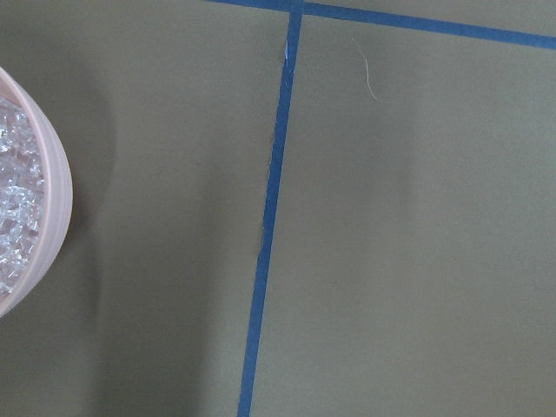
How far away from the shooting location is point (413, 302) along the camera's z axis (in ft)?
1.088

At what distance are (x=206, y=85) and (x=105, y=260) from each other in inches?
6.46

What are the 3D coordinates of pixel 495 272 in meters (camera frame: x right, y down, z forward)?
(0.180, 0.054, 0.334)

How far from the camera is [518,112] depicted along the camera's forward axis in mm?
336

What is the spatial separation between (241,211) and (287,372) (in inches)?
5.37

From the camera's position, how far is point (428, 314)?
0.332 metres

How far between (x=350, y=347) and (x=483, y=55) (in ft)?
0.878

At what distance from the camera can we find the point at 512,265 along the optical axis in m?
0.334

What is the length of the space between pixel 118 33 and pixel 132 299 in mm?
217

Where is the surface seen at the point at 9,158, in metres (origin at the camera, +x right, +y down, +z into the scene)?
(-0.195, -0.035, 0.290)

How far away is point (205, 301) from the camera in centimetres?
32.7

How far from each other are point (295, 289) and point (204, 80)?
187mm

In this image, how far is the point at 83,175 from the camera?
0.325 meters

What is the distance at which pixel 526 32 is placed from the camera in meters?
0.337

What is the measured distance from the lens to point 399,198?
1.090 feet

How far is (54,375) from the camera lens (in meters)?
0.323

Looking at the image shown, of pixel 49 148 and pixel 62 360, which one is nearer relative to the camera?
pixel 49 148

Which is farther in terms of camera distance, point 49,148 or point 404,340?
point 404,340

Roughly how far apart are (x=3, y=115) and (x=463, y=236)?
367 mm

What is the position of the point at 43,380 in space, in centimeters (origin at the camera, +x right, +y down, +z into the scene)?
(-19.0, 14.0, 32.2)

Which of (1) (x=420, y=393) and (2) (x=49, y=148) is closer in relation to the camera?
(2) (x=49, y=148)
